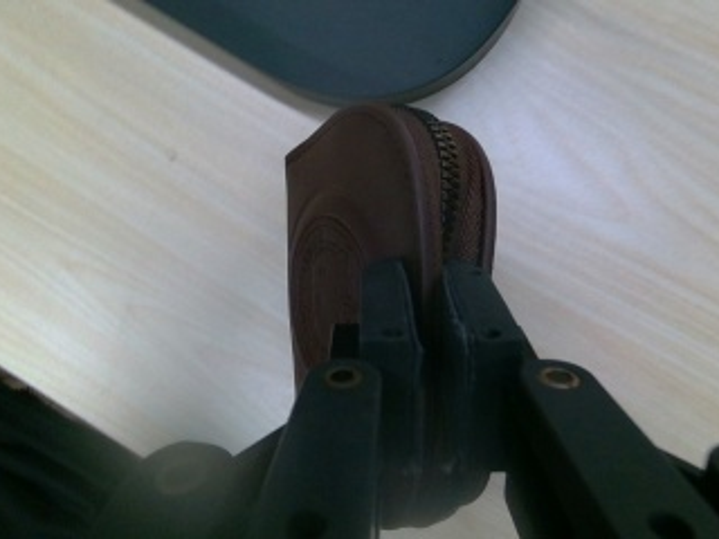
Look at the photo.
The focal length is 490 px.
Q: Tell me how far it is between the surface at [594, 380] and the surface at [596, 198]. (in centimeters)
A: 17.8 cm
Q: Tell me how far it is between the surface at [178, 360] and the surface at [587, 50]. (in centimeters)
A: 24.9 cm
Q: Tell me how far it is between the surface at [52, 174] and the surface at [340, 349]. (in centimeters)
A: 23.4 cm
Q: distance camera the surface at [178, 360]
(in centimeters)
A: 25.9 cm
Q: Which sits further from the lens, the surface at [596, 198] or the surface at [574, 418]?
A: the surface at [596, 198]
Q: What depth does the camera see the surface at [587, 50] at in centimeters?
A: 21.4 cm
